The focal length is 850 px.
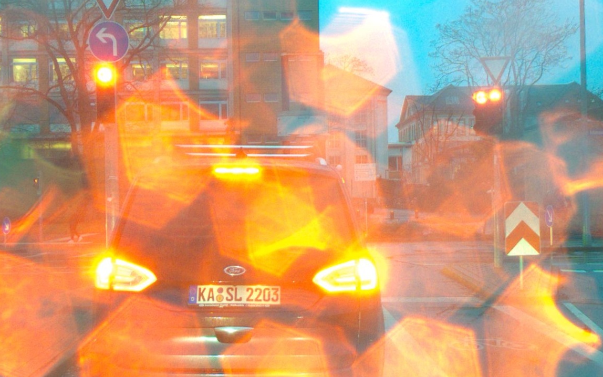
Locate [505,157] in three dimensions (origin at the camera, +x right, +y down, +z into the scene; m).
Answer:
(3.02, -0.43, 12.53)

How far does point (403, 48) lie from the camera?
51.8 ft

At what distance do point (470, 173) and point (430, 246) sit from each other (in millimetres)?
1205

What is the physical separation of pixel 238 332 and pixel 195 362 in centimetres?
27

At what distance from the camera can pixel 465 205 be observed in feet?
41.4

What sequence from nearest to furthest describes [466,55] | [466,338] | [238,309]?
[238,309] → [466,338] → [466,55]

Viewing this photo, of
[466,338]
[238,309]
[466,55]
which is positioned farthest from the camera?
[466,55]

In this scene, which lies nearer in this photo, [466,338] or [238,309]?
[238,309]

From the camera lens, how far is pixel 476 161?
12.6 meters

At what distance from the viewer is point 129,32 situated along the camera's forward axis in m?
12.6

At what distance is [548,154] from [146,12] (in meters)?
6.22

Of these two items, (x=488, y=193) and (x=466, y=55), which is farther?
(x=466, y=55)

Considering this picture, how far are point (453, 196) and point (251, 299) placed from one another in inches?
328

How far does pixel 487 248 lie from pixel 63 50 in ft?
22.4

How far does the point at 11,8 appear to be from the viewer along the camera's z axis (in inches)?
478

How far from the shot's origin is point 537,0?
1523 cm

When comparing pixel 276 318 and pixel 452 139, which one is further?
pixel 452 139

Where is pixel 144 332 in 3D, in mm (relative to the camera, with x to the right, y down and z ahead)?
(-857, 748, 4630)

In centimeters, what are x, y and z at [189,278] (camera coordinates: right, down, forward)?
(-62, 47, 468)

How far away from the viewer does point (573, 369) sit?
1208 cm

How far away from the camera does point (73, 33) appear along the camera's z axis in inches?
488

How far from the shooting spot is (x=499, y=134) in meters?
12.5

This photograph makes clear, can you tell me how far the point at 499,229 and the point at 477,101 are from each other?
1.83m
